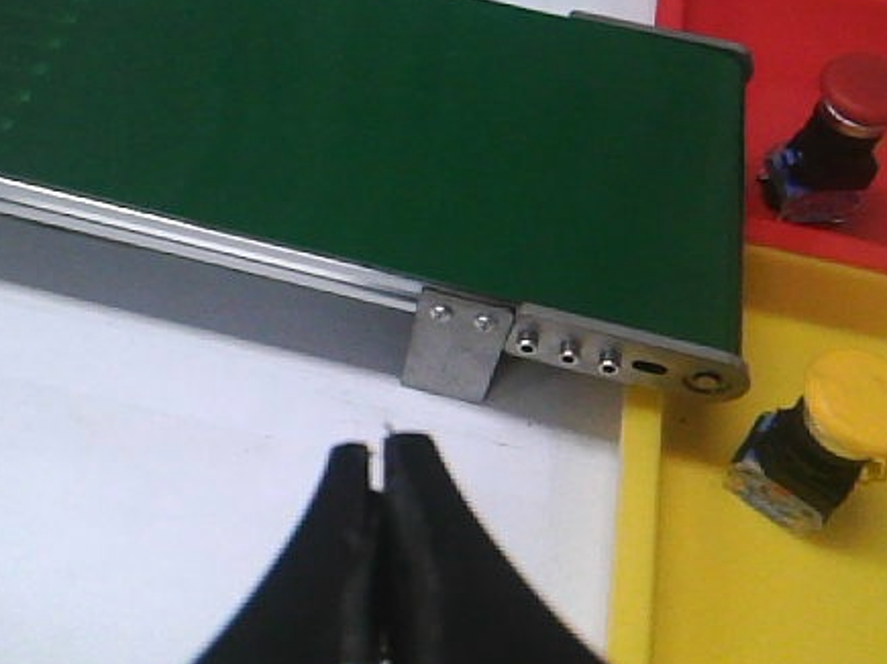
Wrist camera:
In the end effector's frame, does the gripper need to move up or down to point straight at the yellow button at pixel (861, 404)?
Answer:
down
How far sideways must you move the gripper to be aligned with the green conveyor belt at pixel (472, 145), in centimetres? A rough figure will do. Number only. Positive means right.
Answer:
3
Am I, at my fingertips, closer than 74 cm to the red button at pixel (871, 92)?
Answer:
Yes.
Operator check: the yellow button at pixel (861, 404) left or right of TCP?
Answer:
right
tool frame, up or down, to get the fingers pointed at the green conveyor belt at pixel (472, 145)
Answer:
down
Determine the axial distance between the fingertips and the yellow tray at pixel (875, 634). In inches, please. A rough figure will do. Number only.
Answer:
7
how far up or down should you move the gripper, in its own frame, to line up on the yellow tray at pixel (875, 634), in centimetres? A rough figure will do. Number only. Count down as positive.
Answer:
18
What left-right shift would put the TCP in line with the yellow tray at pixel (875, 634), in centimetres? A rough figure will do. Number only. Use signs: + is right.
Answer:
17
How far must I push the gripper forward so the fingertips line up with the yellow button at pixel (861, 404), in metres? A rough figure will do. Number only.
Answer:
0.18
